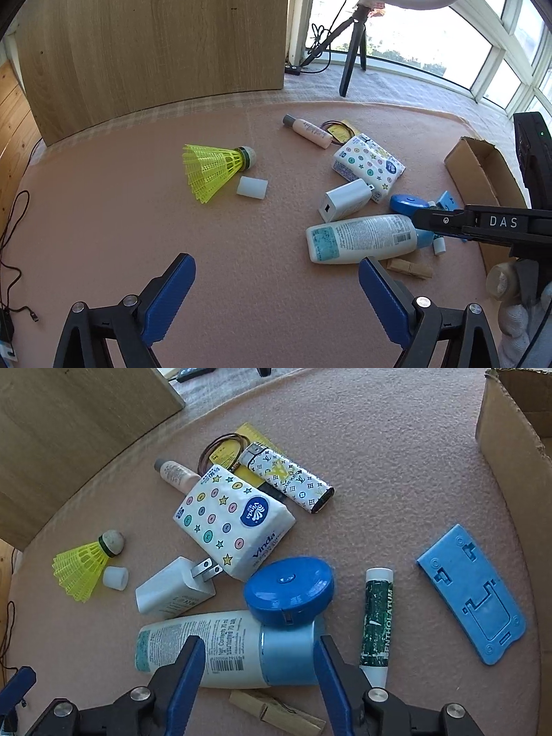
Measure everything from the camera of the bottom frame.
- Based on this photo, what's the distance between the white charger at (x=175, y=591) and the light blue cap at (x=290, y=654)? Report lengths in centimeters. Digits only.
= 8.0
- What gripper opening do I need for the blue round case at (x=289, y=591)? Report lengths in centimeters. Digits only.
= 4.4
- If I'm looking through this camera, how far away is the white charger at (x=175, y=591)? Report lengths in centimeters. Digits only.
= 16.2
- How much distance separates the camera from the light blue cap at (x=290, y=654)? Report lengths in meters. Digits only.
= 0.126
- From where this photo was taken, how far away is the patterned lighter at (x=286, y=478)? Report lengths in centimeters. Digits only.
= 16.8
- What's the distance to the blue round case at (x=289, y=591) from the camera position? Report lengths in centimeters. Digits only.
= 12.9
